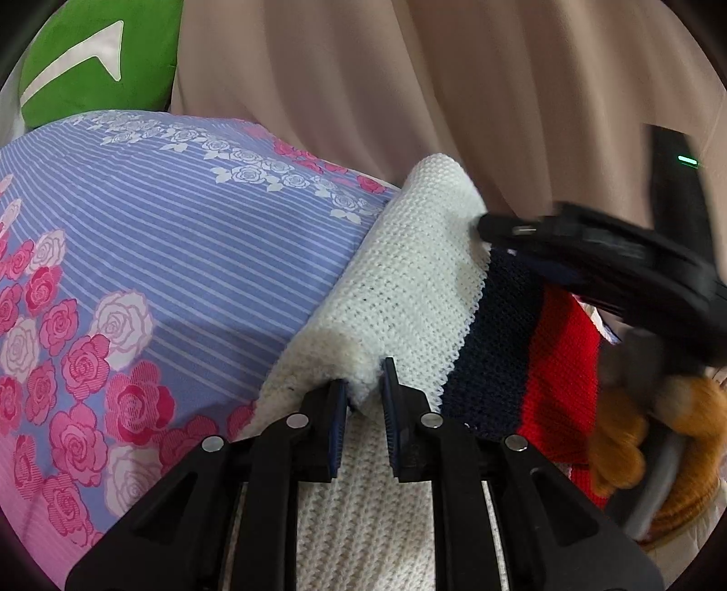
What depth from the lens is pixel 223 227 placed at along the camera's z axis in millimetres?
137

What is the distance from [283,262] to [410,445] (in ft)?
0.357

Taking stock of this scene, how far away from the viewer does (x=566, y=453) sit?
4.52 inches

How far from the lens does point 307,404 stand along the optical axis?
84 millimetres

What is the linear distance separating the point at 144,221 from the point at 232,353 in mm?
96

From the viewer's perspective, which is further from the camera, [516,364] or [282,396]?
[516,364]

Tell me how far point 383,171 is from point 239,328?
25.3 centimetres

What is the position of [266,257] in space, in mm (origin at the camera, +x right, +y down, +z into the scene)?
(-50, -20, 139)

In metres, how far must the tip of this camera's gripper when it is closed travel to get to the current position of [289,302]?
0.047

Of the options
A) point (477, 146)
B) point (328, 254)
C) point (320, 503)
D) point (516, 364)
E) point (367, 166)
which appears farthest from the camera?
point (367, 166)

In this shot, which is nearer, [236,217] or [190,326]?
[190,326]

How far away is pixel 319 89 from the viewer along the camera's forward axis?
0.232 m

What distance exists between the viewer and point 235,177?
6.29 inches

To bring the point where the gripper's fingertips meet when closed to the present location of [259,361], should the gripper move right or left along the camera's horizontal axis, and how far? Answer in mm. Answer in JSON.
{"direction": "left", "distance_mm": 45}

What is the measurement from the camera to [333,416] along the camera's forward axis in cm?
7.7

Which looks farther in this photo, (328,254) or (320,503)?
(328,254)

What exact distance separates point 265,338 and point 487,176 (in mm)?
273

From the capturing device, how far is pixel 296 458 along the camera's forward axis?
0.206 feet

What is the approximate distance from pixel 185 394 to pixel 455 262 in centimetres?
14.4

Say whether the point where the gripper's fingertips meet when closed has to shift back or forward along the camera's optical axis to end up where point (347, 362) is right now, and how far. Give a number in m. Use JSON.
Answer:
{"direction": "back", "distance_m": 0.032}

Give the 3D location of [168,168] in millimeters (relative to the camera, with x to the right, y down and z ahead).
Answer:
(-133, -87, 142)

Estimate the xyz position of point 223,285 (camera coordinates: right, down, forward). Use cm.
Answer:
(-6.7, -0.5, 12.2)

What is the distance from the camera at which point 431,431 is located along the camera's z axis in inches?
2.71

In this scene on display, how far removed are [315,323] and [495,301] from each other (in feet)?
0.323

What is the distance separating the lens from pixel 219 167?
15.9cm

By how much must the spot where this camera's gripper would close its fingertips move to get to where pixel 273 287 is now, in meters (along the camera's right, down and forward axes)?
(-0.044, -0.039, 0.003)

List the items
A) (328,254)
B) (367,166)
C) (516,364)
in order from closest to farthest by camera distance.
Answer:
(516,364) → (328,254) → (367,166)
